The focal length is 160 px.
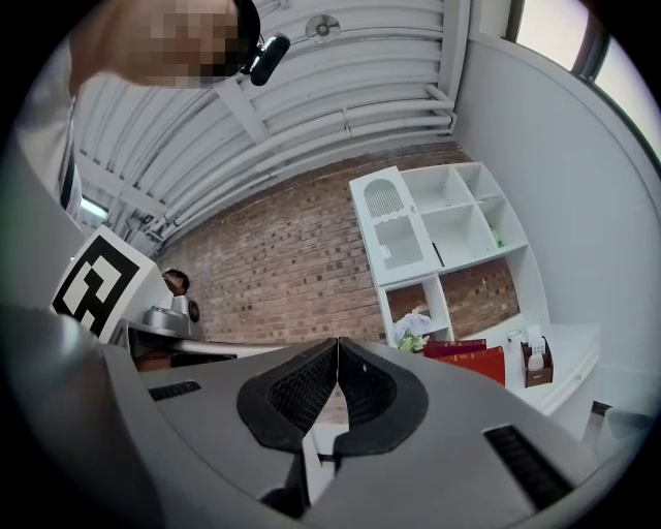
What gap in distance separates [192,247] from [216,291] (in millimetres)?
884

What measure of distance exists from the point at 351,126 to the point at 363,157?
32.2cm

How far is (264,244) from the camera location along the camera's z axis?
1.317 m

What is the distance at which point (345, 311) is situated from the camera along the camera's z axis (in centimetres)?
102.5

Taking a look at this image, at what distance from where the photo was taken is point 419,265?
687mm

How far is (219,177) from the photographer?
46.29 inches

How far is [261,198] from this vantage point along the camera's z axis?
1489 mm

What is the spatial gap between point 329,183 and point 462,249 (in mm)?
1187

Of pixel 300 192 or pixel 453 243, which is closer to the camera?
pixel 453 243

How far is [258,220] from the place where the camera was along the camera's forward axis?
55.58 inches

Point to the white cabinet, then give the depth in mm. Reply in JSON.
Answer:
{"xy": [445, 242], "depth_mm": 915}

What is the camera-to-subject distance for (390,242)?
75.6 cm

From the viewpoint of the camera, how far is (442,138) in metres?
1.209

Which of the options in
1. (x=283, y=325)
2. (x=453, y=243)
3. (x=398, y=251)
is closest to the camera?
(x=398, y=251)

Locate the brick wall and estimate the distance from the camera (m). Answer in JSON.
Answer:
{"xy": [289, 263], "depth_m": 1.209}

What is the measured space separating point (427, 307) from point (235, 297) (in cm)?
153.3

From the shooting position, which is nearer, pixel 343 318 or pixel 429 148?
pixel 343 318

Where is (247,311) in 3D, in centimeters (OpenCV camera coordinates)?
(-76.5, 41.9, 119.7)

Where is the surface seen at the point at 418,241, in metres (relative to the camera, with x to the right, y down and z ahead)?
(0.399, -0.103, 0.714)
